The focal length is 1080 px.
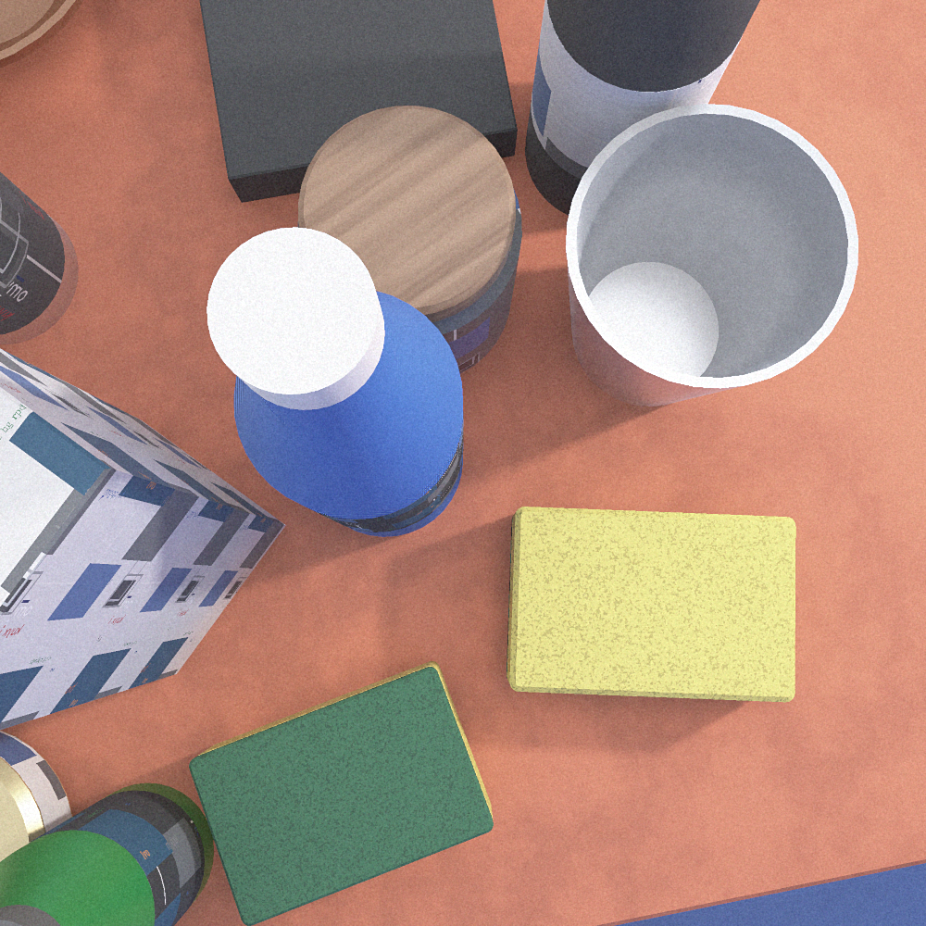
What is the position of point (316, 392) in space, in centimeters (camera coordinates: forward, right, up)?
(18.9, -2.6, 1.2)

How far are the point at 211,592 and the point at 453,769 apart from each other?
0.103m

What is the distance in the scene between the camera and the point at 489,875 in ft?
1.318

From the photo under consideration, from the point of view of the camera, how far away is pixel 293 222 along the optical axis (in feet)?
1.409

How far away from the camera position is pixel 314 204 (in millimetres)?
325

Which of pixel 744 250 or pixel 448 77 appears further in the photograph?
pixel 448 77

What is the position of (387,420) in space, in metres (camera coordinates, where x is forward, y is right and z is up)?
(0.244, -0.017, 0.010)

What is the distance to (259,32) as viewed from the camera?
41.1 centimetres

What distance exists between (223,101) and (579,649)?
0.796 feet

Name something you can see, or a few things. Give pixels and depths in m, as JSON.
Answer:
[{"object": "bottle", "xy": [337, 383], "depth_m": 0.190}]

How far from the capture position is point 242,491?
41.8 centimetres

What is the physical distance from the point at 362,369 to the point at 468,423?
0.742 feet

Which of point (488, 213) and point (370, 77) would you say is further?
point (370, 77)

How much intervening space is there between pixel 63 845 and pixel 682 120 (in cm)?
28.0

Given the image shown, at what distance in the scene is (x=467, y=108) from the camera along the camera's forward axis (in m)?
0.407

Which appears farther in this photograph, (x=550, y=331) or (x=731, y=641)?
(x=550, y=331)

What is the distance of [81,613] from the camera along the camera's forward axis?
25.2 cm

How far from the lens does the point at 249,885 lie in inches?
14.48
